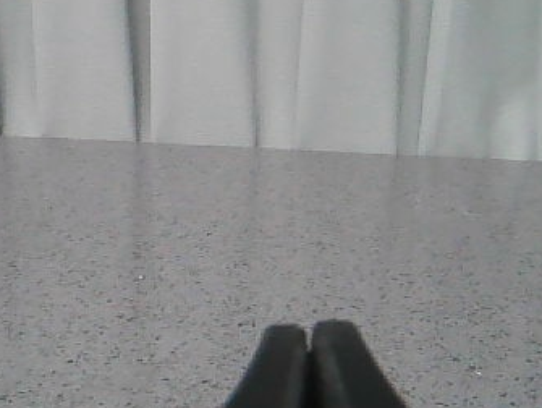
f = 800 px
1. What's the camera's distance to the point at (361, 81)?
About 769 mm
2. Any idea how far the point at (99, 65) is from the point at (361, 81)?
About 254 mm
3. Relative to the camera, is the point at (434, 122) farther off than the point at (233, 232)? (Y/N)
Y
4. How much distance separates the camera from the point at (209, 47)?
About 767 mm
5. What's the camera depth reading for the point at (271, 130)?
About 796 mm
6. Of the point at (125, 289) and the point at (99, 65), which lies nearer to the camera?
The point at (125, 289)
